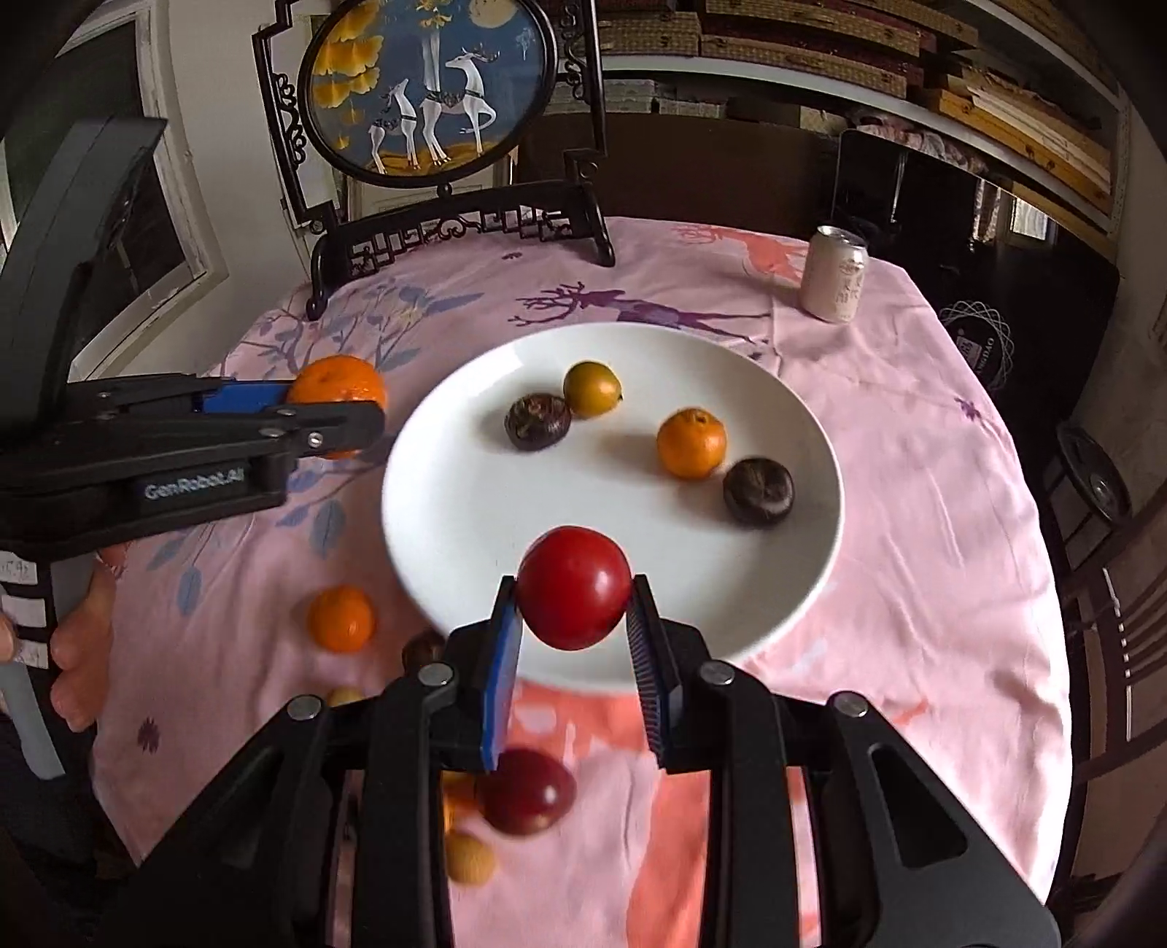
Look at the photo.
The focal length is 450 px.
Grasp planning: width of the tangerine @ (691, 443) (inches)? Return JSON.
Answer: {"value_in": 1.6}
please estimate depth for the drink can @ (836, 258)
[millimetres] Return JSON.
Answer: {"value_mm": 337}
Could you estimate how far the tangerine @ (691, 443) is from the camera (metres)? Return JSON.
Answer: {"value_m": 0.236}
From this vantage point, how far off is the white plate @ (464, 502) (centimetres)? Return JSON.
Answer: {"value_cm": 25.6}
